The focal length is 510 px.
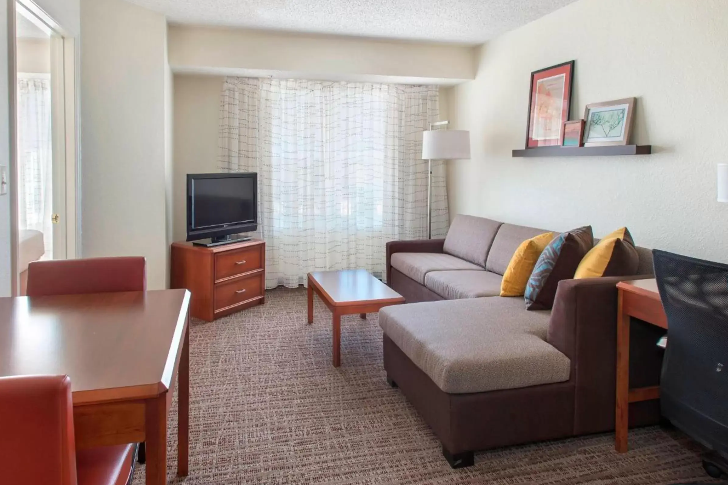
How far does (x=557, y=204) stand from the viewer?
13.0 ft

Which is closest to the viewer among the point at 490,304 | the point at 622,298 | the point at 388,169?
the point at 622,298

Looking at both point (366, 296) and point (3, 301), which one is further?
point (366, 296)

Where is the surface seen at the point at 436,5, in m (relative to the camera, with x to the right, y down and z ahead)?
(0.54, -1.76, 3.75)

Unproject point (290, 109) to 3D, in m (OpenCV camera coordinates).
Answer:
(-0.75, -1.35, 5.13)

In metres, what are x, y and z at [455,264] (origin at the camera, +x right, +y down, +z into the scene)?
(0.76, 0.18, 4.29)

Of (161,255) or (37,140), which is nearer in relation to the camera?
(37,140)

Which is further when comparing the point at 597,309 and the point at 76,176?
the point at 76,176

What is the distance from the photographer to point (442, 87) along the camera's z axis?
5624mm

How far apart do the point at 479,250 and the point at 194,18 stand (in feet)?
9.97

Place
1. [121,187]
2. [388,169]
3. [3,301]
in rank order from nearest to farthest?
[3,301], [121,187], [388,169]

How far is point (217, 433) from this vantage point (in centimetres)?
237

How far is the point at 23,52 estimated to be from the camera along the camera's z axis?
328 cm

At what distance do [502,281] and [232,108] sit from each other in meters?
3.08

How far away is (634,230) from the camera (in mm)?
3254

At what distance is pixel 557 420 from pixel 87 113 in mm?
3518

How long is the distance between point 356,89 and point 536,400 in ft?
12.9

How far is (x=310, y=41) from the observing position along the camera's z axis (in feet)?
15.2

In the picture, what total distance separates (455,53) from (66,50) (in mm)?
3453

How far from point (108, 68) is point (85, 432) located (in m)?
3.31

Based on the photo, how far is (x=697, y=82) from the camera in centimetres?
282

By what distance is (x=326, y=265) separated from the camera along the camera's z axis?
17.7ft

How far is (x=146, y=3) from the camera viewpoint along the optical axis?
12.1 feet
